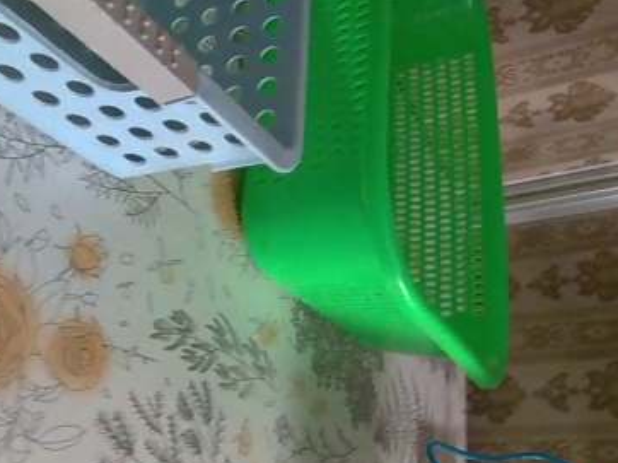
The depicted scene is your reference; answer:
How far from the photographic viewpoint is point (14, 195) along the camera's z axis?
23.3cm

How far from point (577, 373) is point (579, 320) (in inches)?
2.61

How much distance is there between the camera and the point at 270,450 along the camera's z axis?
13.95 inches

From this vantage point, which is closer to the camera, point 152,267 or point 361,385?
point 152,267

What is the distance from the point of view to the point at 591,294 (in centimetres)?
79.8

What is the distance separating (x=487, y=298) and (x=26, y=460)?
367 millimetres

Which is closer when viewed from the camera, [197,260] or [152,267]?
[152,267]

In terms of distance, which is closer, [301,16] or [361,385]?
[301,16]

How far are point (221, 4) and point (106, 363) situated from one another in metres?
0.159

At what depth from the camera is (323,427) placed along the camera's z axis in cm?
41.4

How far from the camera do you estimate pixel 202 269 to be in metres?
0.327

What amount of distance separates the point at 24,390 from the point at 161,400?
0.235 ft

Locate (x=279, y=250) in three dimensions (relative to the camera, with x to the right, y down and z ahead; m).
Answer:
(-0.015, 0.010, 0.342)

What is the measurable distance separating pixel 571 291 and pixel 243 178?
0.573 m

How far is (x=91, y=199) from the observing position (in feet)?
0.876

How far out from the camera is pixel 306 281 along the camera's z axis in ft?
1.156

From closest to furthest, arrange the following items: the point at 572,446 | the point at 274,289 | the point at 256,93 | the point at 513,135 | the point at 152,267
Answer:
1. the point at 256,93
2. the point at 152,267
3. the point at 274,289
4. the point at 572,446
5. the point at 513,135

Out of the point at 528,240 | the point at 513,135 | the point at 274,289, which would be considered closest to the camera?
the point at 274,289

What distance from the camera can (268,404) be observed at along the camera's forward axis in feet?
1.183

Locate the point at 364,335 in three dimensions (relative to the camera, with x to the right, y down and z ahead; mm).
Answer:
(37, 69, 435)

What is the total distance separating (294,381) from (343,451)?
3.19 inches

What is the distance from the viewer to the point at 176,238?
31.3 cm

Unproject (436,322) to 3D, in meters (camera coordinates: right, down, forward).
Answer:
(0.063, 0.045, 0.328)
